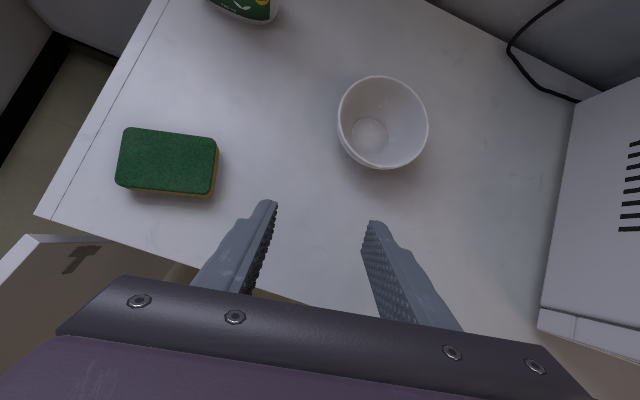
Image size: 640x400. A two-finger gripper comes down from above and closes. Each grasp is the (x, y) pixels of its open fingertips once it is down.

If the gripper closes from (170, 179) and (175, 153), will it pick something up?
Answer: No

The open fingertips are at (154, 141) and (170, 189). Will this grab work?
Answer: No

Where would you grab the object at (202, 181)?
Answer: [[167, 203], [179, 130]]

